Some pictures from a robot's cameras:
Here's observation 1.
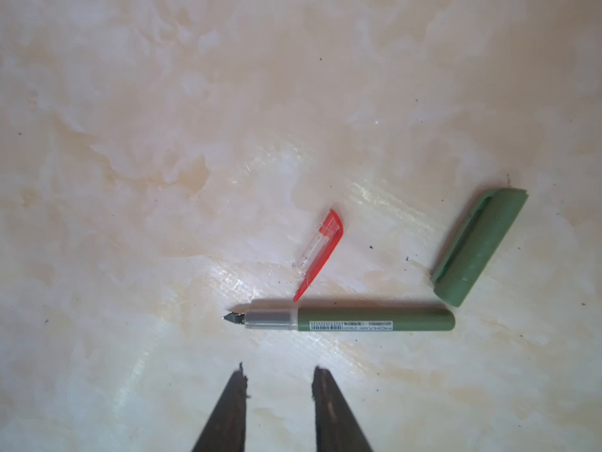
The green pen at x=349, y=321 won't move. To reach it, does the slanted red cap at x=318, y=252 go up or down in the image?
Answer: down
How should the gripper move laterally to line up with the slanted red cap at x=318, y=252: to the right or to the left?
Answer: right
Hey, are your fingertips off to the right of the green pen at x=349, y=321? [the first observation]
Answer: No.
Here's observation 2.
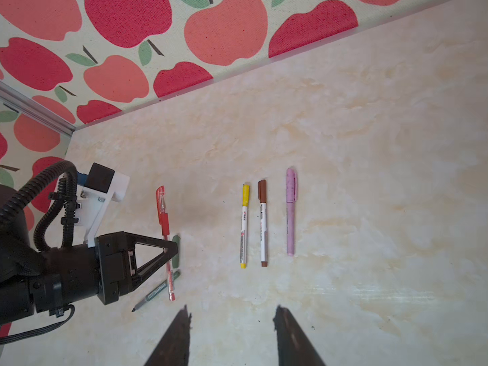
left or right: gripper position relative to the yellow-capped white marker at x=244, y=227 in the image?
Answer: left
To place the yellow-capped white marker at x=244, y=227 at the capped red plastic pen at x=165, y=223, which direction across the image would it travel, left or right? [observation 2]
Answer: left
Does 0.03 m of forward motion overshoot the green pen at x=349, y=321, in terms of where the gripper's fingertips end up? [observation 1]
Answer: No.
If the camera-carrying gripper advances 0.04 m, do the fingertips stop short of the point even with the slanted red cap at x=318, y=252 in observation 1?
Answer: Yes.
